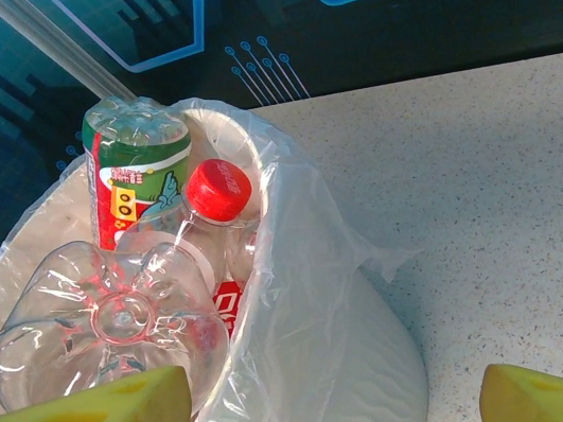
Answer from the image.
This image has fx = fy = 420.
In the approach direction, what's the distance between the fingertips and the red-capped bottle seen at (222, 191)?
Approx. 0.122m.
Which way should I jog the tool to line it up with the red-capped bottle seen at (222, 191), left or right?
Left, judging by the image.
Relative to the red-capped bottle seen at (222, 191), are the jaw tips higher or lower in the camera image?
In the camera image, the jaw tips appear lower than the red-capped bottle seen at (222, 191).
